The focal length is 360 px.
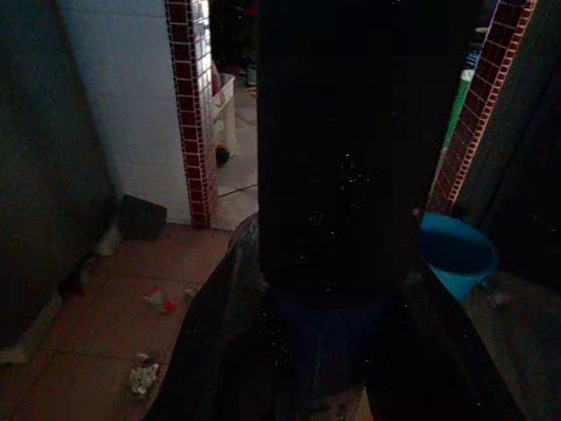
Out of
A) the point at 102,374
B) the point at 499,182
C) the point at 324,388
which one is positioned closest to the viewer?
the point at 324,388

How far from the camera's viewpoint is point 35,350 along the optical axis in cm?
94.2

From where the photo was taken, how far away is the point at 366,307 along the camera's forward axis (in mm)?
61

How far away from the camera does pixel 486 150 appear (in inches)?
42.95

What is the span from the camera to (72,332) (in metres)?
0.984

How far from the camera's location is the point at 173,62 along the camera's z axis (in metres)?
1.045

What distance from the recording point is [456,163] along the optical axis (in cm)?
118.3

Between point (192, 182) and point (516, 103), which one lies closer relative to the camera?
point (516, 103)

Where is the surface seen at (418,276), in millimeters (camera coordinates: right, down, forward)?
(26, 13, 66)

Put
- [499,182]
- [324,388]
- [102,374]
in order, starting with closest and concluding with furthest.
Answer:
[324,388], [102,374], [499,182]

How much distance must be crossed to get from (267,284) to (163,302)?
1096 millimetres

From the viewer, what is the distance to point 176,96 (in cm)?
109.9

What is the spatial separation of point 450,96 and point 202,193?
1.261 meters

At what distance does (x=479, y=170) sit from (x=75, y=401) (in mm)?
1307

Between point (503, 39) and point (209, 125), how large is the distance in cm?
93.0

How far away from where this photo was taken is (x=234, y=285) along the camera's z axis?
0.208 ft

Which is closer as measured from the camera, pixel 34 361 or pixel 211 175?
pixel 34 361

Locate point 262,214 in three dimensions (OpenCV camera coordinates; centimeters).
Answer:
(-0.3, 0.1, 6.0)

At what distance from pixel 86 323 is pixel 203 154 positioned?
2.039 ft

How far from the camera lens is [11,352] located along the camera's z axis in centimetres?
89.1

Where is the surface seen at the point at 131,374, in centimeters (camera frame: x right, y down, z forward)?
(-37.0, 41.6, 87.8)

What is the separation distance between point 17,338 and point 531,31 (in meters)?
1.527

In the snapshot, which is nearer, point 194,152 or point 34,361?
point 34,361
